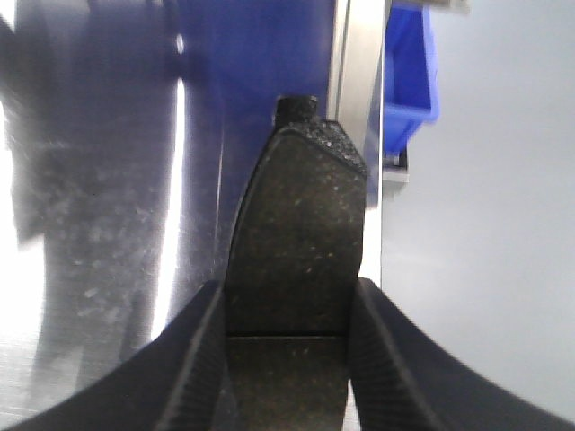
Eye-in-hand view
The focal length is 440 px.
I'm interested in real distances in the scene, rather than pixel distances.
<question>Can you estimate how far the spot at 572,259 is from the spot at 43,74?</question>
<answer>Approximately 1.32 metres.</answer>
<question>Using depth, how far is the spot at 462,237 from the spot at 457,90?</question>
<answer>Approximately 0.50 metres.</answer>
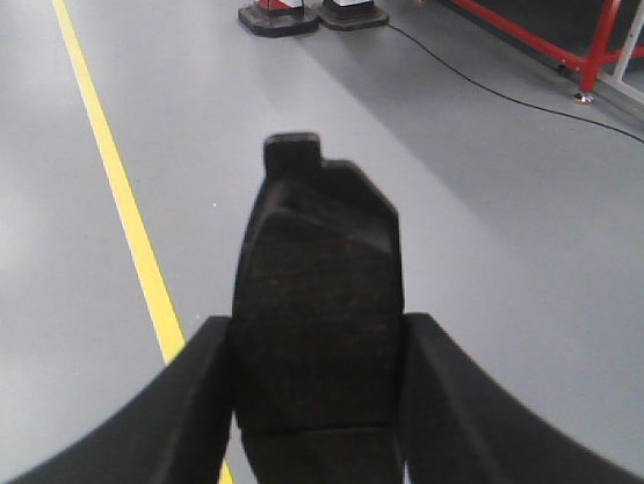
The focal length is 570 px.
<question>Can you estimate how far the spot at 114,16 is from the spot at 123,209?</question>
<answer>Approximately 1.67 metres.</answer>
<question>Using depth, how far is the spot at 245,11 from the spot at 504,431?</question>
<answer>Approximately 3.13 metres.</answer>
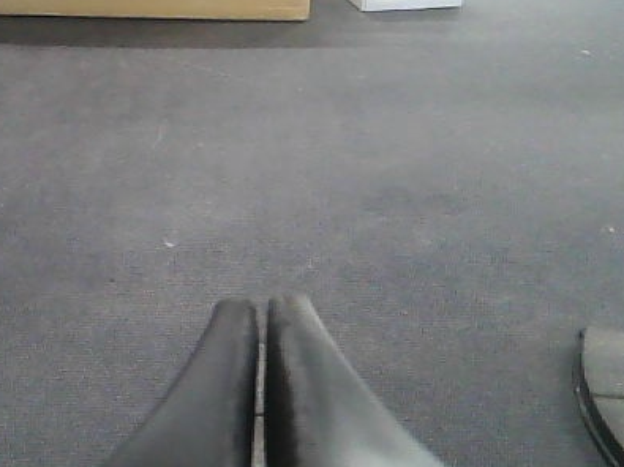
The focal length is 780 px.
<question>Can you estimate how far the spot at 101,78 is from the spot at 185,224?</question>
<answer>Approximately 0.32 metres.</answer>
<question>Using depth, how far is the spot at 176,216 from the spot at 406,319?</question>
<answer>Approximately 0.17 metres.</answer>
